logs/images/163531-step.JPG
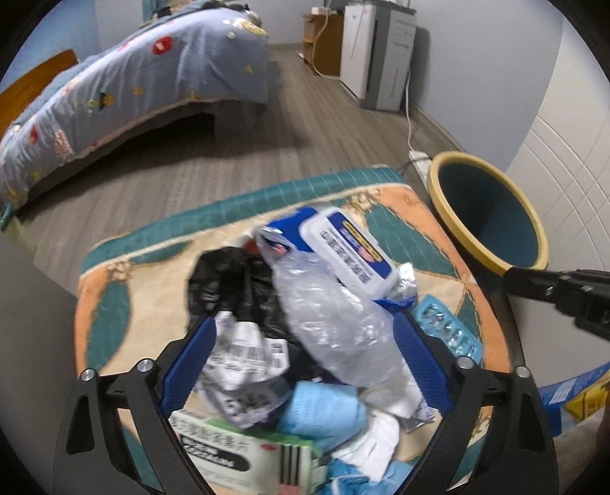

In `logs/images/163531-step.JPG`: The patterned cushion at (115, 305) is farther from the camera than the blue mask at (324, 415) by 8.5 centimetres.
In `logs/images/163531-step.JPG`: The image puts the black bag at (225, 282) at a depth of 17.5 centimetres.
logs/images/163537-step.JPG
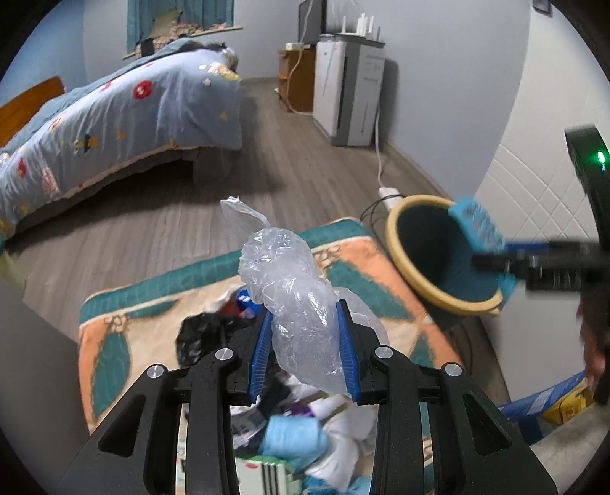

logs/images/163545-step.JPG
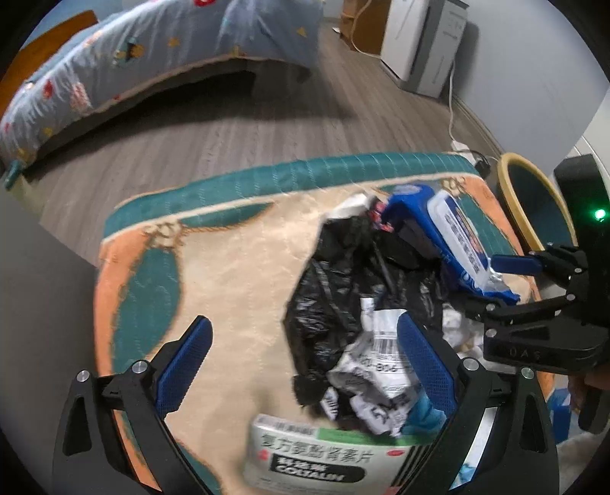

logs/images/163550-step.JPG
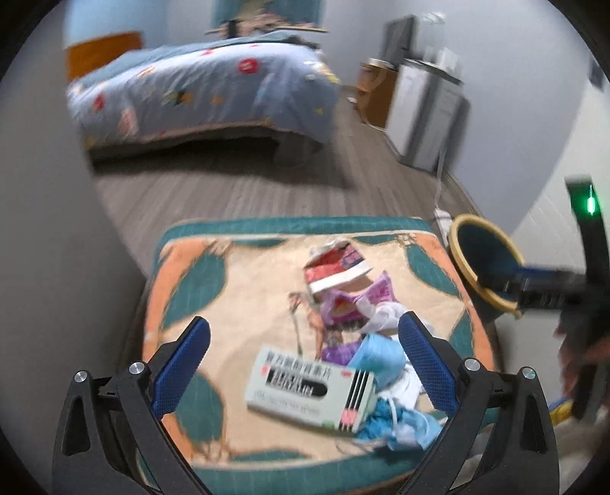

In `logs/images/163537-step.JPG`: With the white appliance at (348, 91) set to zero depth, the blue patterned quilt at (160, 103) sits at -35.5 centimetres.
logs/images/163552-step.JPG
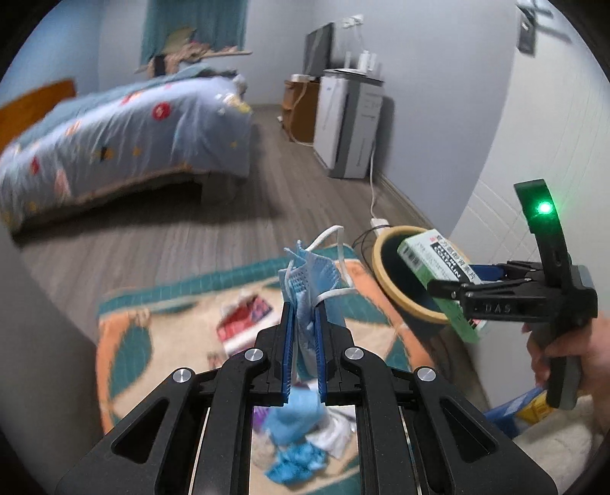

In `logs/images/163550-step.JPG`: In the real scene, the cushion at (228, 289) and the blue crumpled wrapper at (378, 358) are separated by 21.7 centimetres, point to point.
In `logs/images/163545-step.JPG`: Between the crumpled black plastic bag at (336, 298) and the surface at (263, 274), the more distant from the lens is the surface at (263, 274).
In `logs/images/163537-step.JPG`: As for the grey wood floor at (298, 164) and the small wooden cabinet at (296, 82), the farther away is the small wooden cabinet.
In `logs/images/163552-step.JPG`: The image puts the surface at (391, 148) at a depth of 111.5 centimetres.
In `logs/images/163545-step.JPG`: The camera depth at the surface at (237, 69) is 56.7 centimetres.
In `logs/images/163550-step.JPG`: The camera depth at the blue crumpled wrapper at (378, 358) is 22.3 centimetres.
